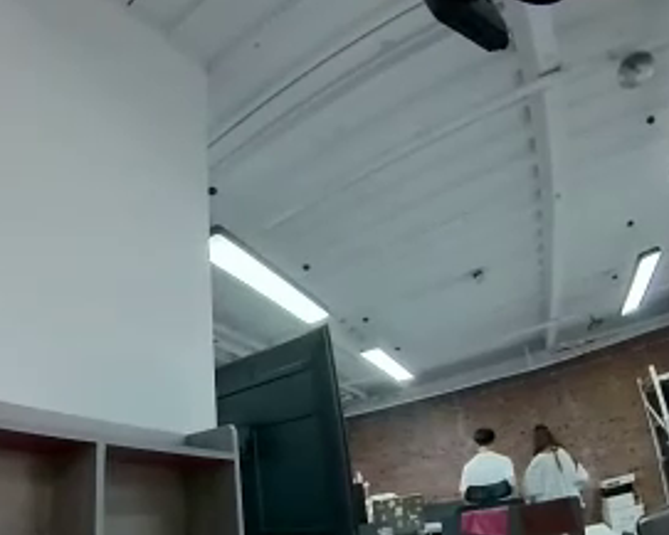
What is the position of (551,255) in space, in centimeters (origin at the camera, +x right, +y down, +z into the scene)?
(177.2, -17.0, 307.5)

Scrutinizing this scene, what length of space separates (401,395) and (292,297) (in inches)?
129.18

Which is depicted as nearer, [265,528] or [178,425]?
[178,425]

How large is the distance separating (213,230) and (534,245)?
266.1 cm

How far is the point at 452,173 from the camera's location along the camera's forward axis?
2.47m

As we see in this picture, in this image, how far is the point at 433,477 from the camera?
4453mm

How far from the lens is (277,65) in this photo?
1.72 m

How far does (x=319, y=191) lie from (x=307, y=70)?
0.79 m

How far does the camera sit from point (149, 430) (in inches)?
21.32

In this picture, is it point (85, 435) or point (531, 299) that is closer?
point (85, 435)

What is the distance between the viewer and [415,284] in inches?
136.31

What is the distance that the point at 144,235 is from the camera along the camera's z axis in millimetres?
768

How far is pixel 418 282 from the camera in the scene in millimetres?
3432

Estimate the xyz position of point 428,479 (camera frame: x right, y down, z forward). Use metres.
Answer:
(1.363, 2.688, 4.444)

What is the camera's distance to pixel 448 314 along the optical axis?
4.00m

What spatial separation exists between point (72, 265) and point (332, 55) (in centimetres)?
156.1

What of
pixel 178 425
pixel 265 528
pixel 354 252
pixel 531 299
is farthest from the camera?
pixel 531 299

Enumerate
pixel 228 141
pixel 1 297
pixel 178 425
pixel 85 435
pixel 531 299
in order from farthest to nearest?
pixel 531 299
pixel 228 141
pixel 178 425
pixel 1 297
pixel 85 435

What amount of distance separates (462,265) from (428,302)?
0.60 metres

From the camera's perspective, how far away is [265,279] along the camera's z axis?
220.0cm

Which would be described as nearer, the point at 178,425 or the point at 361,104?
the point at 178,425

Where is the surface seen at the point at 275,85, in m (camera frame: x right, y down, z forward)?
(-0.246, -0.876, 1.788)

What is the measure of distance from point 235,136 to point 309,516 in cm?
180.2
